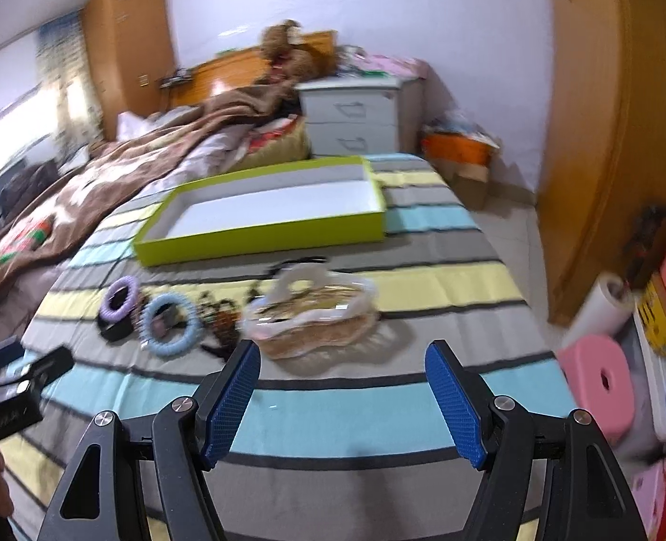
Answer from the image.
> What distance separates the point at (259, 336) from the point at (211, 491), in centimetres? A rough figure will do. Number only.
10
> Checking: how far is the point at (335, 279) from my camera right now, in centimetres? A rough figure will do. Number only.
20
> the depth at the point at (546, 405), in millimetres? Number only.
134
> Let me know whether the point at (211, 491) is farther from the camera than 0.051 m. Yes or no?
yes
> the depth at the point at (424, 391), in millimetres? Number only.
162
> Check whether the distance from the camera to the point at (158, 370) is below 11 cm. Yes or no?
no
